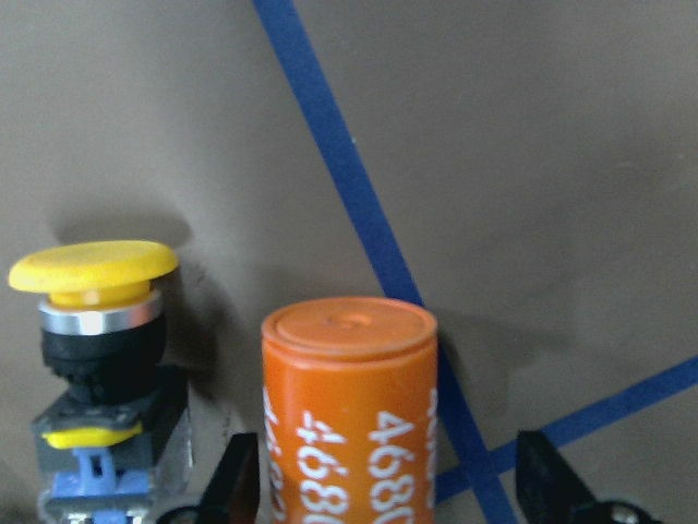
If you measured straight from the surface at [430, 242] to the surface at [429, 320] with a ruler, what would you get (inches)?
About 1.1 in, straight-line.
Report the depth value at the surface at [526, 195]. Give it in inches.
It's about 6.2 in away.
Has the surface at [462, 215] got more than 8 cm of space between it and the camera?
yes
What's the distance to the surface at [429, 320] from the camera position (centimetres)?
The camera is 14.3 cm from the surface at [429, 320].
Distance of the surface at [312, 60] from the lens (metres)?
It's roughly 0.144 m from the lens.
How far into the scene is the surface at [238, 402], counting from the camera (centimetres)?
16.4 cm.
